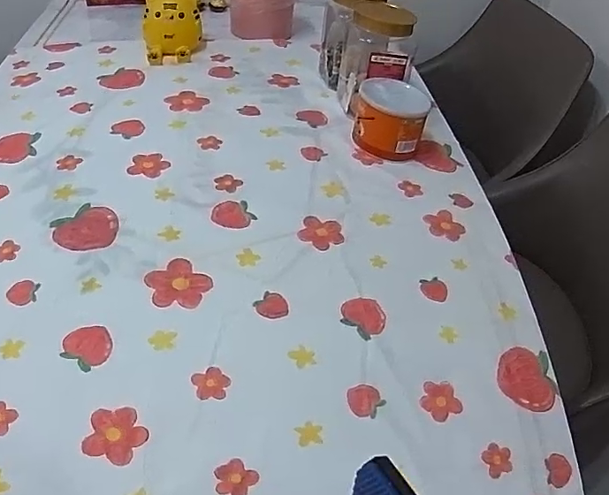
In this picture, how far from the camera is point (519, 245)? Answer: 113.0 centimeters
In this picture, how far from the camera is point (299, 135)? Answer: 77.4 centimeters
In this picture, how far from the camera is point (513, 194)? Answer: 108.2 centimeters
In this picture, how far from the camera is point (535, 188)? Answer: 106.5 centimeters
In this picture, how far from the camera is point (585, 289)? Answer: 96.5 centimeters
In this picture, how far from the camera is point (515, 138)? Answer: 115.5 centimeters
